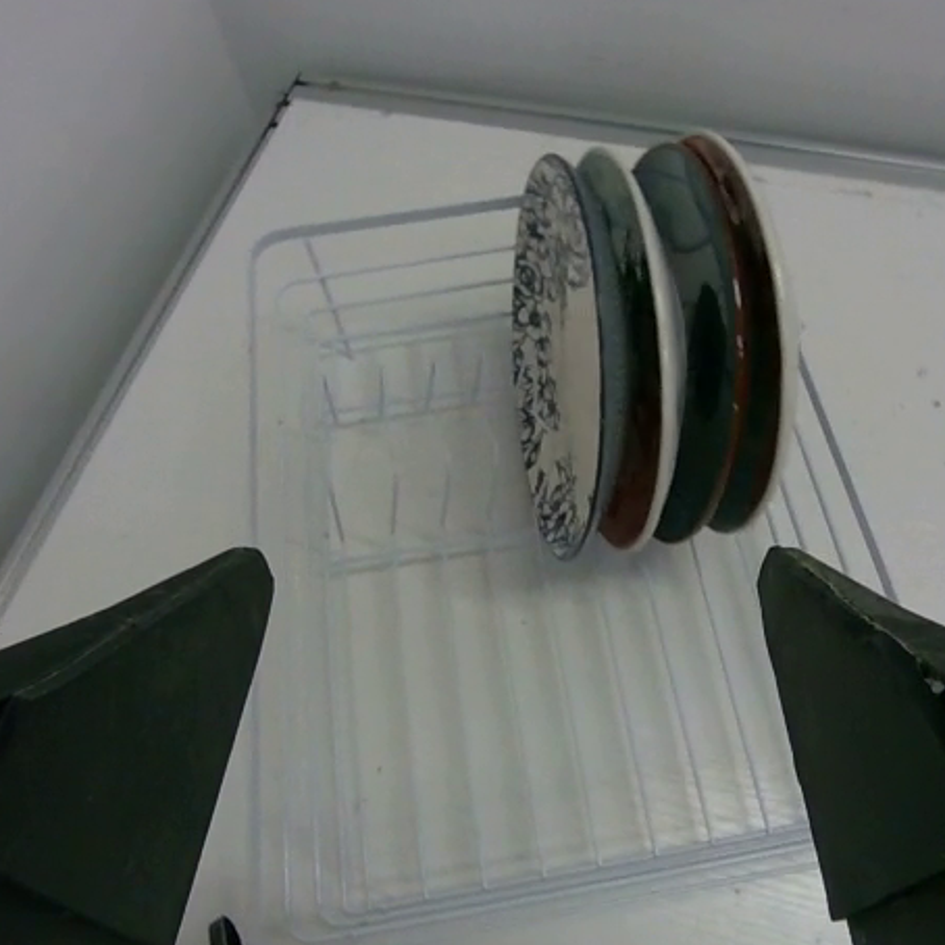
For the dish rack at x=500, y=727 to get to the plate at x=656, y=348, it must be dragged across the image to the right.
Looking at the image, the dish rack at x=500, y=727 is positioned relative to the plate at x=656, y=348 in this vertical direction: down.
